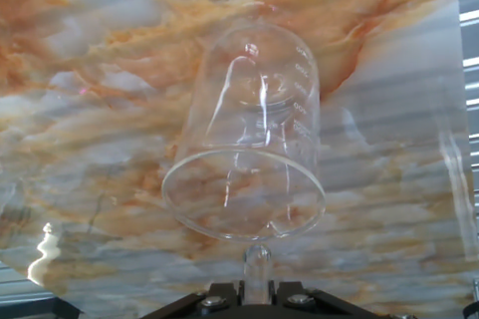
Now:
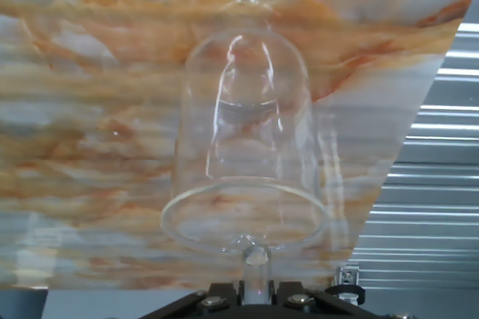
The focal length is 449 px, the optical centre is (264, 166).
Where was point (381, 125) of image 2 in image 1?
[429, 94]
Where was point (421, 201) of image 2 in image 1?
out of view
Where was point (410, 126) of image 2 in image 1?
[464, 87]
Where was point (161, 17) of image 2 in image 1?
[169, 39]
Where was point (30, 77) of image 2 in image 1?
[100, 120]
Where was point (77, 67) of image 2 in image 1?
[128, 102]
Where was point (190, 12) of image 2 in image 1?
[189, 27]
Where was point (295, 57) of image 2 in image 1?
[298, 42]
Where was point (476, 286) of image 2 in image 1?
out of view
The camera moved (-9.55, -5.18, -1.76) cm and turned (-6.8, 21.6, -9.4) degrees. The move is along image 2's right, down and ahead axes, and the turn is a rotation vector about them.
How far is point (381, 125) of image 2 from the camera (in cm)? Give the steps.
Match in image 1: (429, 94)
Lens distortion: small
Without the rotation = (429, 94) rotated by (6.8, -21.6, 9.4) degrees = (268, 58)
Shift in x = 268 - 381 = -113 px
Pixels from centre = 268 - 264 = 4 px
Depth = (focal length * move right - pixels from centre * move ahead) / shift = (449 * (-9.55) - 4 * (-1.76)) / (-113) = (-4287.95 - (-7.04)) / (-113) = -4280.91 / (-113) = 37.9 cm
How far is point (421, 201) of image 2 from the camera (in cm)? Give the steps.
Match in image 1: out of view, so can't triangulate
Depth ≈ 49.0 cm
